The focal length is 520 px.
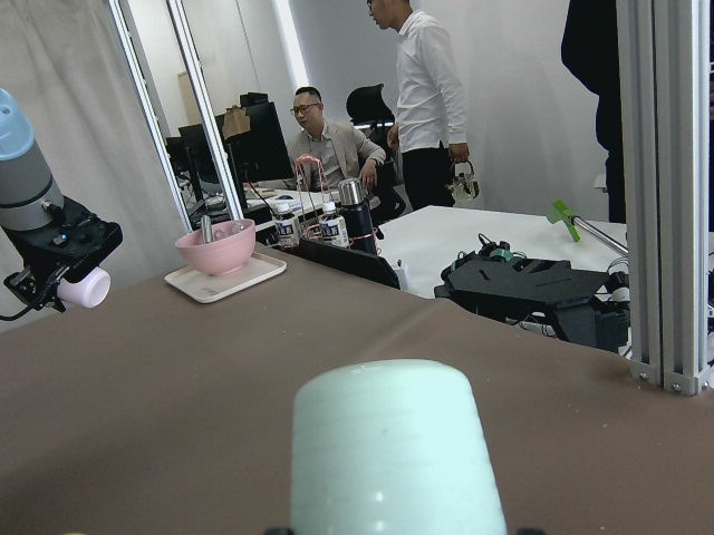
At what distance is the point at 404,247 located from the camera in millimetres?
1477

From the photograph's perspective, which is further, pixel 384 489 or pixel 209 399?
pixel 209 399

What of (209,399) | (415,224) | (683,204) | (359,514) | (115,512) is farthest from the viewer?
(415,224)

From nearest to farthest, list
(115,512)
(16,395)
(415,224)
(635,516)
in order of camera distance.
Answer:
(635,516), (115,512), (16,395), (415,224)

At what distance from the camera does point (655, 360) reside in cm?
53.5

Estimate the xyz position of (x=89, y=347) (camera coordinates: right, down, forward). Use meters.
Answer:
(-0.526, 0.160, 1.011)

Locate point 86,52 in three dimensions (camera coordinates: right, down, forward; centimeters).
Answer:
(-93.1, -73.0, 176.2)

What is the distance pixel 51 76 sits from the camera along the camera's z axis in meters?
1.709

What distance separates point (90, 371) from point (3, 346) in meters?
0.385

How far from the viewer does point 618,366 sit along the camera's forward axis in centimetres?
58.9

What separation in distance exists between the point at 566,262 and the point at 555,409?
1.184ft

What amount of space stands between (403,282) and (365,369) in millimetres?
1054

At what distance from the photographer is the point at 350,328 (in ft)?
2.754

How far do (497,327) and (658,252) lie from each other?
10.99 inches

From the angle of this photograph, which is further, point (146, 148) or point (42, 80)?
point (146, 148)

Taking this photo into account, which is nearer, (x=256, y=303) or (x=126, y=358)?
(x=126, y=358)

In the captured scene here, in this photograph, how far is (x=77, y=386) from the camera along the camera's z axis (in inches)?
33.72

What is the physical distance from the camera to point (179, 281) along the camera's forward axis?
4.175 ft

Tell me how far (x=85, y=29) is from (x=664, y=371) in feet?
6.467

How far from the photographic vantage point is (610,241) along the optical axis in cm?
102.4

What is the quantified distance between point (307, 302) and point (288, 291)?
9.6 cm

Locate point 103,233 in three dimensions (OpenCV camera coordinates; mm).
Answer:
(-302, -38, 611)

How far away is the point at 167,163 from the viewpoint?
6.383ft
